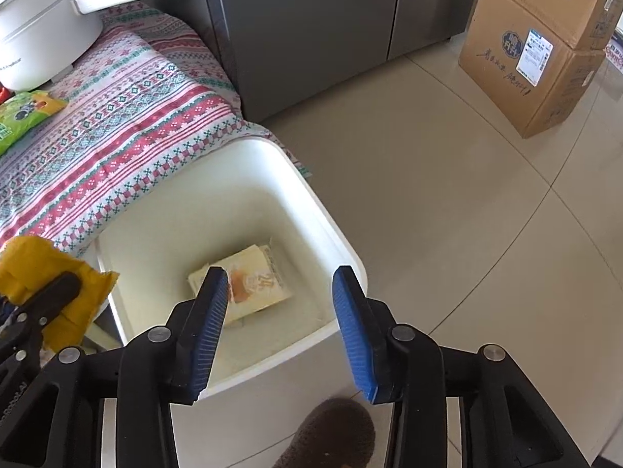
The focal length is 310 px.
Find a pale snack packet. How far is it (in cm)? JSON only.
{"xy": [249, 288], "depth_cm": 47.1}
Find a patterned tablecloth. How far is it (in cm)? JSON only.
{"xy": [137, 143], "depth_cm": 28.5}
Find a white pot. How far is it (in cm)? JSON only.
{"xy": [35, 36], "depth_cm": 30.5}
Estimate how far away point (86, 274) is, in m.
0.168
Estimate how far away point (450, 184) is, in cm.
59.6
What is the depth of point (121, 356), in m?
0.063
